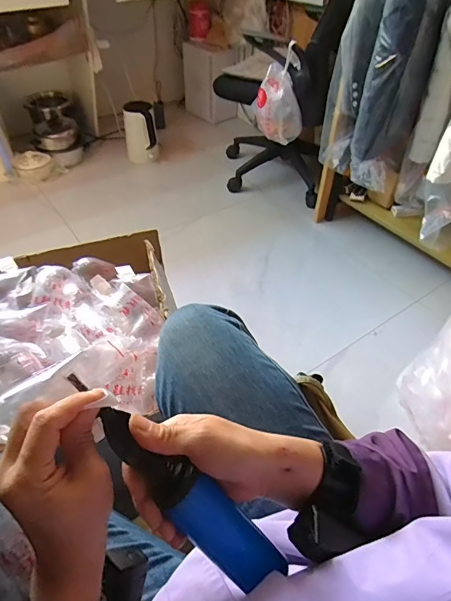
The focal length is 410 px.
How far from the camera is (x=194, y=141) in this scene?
2392 millimetres

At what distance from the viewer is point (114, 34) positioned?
192.3 centimetres

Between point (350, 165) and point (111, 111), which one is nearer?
point (350, 165)

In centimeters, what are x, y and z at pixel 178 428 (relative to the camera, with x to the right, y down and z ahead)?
(-3.6, 9.9, 31.6)

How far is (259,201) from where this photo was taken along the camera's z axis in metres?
1.89

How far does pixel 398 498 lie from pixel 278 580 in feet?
0.40

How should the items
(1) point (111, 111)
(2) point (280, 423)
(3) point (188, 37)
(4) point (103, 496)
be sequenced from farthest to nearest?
1. (3) point (188, 37)
2. (1) point (111, 111)
3. (2) point (280, 423)
4. (4) point (103, 496)

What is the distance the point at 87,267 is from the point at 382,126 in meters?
0.94

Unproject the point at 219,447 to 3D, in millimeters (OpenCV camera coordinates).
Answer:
(-5, 111, 309)

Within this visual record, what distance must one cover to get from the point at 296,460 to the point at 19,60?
199.3cm

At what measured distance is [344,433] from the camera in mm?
602

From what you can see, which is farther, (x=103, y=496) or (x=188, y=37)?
(x=188, y=37)

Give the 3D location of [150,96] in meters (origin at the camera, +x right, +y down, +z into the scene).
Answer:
(-0.429, -1.162, 2.333)

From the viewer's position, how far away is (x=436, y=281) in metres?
1.54

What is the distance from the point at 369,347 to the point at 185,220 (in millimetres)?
1029

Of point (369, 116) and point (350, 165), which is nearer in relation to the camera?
point (369, 116)

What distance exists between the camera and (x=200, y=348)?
559 mm

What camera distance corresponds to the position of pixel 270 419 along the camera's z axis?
0.52 metres

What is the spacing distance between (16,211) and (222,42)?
142.7 cm

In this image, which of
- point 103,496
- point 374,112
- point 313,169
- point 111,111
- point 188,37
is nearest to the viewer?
point 103,496

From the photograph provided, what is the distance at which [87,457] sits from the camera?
0.29m

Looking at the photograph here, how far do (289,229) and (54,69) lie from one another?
1.57m

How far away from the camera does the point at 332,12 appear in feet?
4.34
